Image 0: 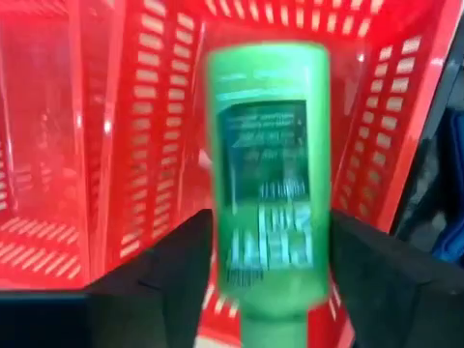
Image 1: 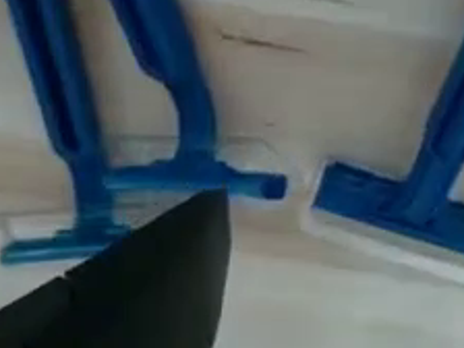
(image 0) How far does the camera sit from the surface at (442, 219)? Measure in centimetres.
15.3 cm
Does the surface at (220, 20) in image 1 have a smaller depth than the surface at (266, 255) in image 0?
no
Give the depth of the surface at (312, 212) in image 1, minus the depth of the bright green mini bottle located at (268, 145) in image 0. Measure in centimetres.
6.5 cm
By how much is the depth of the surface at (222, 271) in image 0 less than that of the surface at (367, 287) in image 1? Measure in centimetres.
8.3 cm
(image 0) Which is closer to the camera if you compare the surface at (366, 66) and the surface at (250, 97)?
the surface at (250, 97)
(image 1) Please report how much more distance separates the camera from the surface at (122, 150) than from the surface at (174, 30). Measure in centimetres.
3.2 cm
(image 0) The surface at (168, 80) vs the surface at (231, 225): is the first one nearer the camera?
no
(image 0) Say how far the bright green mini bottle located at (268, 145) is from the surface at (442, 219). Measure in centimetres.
12.0 cm
